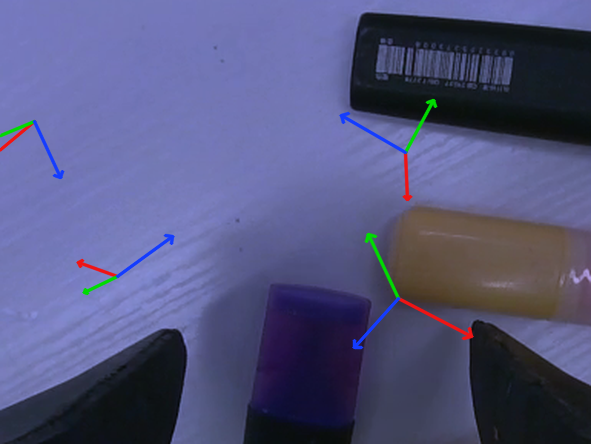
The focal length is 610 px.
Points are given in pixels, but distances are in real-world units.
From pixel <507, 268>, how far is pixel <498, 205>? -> 2.1 cm
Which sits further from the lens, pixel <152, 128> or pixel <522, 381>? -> pixel <152, 128>
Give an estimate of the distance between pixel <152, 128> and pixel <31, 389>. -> 7.9 cm
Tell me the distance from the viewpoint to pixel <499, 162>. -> 15.7 cm
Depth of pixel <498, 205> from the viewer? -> 15.7 cm
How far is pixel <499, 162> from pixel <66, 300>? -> 12.2 cm
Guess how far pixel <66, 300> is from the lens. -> 16.9 cm
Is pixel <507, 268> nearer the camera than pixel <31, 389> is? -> yes
